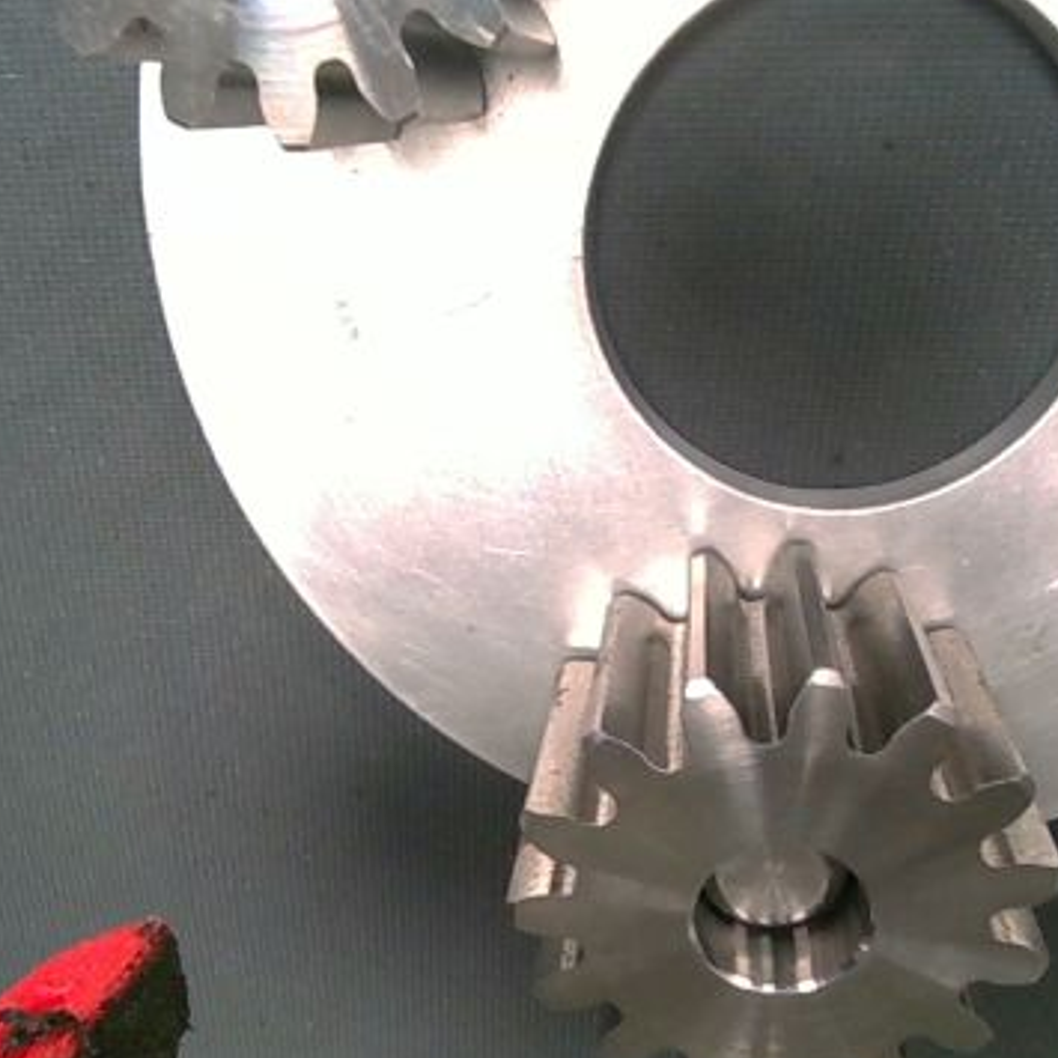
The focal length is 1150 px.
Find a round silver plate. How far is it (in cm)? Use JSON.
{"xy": [415, 487], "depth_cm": 12.3}
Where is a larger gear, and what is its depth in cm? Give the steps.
Pixel: (794, 832)
Edge pixels: (540, 940), (1002, 726)
Span in pixels = sqrt((1002 - 540)**2 + (940 - 726)**2) = 509 px
Actual span ~ 4.8 cm
Distance from the camera = focal length * actual span / span in pixels = 1150 * 4.8 / 509 = 10.8 cm
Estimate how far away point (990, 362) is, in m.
0.12
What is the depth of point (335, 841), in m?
0.15
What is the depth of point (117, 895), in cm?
16.0
